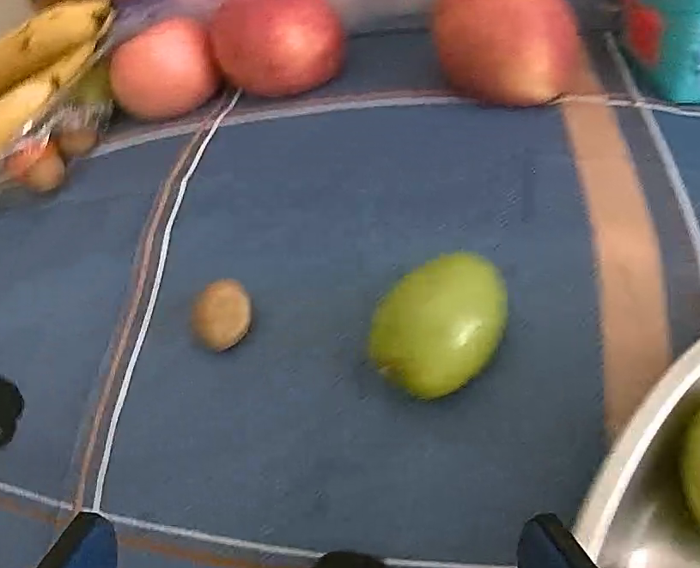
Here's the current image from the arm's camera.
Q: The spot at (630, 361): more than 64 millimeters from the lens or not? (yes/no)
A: yes
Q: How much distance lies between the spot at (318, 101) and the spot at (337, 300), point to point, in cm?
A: 13
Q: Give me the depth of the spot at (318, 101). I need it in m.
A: 0.28
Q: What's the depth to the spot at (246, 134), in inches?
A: 11
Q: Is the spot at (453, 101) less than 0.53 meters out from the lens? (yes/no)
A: yes
